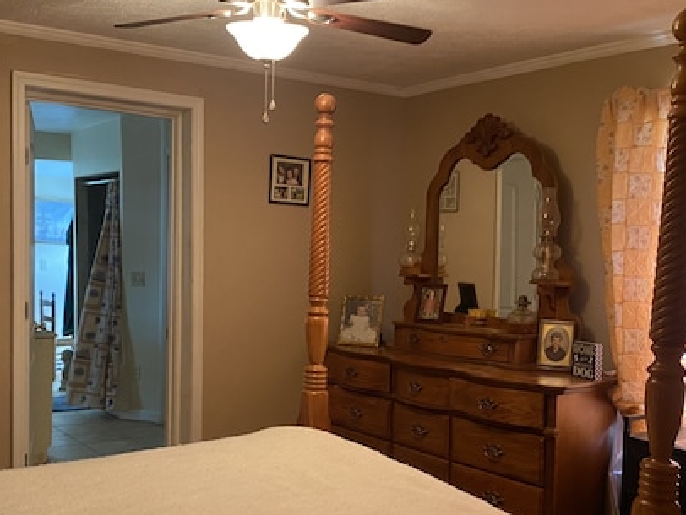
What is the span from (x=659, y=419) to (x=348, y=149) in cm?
324

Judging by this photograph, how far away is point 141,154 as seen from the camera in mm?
5912

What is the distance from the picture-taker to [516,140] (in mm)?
4138

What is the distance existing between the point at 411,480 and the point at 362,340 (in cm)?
226

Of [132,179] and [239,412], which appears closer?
[239,412]

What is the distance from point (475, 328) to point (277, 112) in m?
1.56

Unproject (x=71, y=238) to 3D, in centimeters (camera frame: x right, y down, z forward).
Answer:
(-250, -17, 742)

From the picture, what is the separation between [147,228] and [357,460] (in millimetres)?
3851

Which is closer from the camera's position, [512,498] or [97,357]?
[512,498]

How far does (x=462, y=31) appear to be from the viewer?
3.60 meters

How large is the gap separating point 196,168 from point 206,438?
1.38 metres

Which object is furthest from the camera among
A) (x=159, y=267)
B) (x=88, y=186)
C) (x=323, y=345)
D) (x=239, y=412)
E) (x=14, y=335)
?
(x=88, y=186)

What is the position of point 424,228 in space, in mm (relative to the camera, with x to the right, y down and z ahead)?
(465, -161, 4672)

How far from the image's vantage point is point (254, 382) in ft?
14.3

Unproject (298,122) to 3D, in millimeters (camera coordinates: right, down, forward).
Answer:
(-247, -737, 4491)

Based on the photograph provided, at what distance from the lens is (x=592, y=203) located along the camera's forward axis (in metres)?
3.87

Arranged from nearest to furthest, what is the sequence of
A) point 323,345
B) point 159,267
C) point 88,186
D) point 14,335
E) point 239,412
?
1. point 323,345
2. point 14,335
3. point 239,412
4. point 159,267
5. point 88,186

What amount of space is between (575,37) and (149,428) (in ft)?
12.7

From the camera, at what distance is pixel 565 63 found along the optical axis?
13.1 feet

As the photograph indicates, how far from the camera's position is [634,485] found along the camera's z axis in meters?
3.31

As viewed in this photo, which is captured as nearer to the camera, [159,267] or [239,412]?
[239,412]

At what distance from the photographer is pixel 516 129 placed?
4.19 meters

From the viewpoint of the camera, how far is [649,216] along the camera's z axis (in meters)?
3.53
